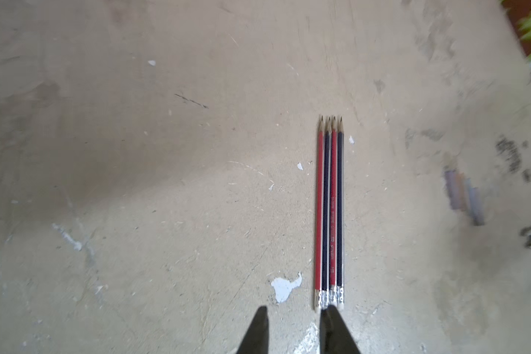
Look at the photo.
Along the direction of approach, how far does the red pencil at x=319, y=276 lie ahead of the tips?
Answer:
11.2 centimeters
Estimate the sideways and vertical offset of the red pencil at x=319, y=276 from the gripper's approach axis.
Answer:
right by 2.2 centimeters, down by 9.6 centimeters
